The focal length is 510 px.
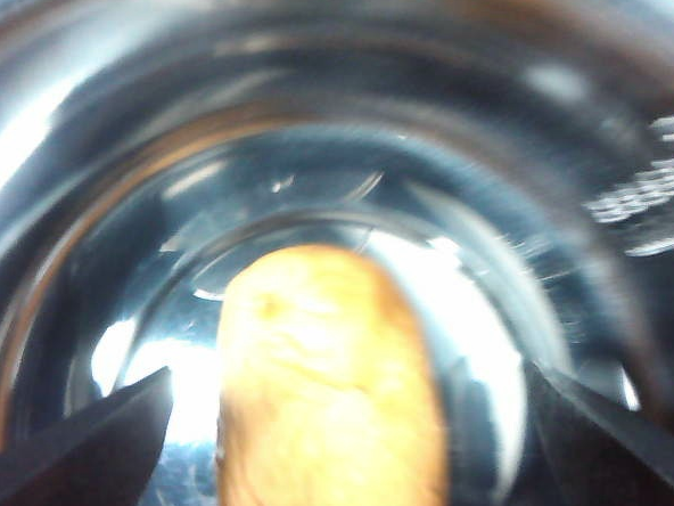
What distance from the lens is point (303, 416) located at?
0.100 meters

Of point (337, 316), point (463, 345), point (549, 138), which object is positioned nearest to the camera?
point (337, 316)

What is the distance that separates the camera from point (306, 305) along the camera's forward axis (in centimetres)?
10.8

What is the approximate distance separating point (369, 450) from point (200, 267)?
0.089m

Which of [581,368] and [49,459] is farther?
[581,368]

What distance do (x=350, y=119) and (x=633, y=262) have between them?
0.081m

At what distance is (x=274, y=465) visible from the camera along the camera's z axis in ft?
0.326

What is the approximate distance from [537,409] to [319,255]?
60mm

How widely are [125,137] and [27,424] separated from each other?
82 millimetres

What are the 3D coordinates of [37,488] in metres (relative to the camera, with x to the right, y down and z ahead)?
(-0.043, 0.034, 0.075)

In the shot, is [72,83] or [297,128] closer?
[72,83]

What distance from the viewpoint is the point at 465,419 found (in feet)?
0.523

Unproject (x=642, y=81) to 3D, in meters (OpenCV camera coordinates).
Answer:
(0.065, -0.037, 0.109)

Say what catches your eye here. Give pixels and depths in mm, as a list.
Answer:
- potato (326, 396): 100 mm

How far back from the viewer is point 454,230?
0.512 feet

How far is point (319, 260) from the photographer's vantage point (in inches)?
4.50

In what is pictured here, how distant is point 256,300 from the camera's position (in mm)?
112

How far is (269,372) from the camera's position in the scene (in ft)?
0.340
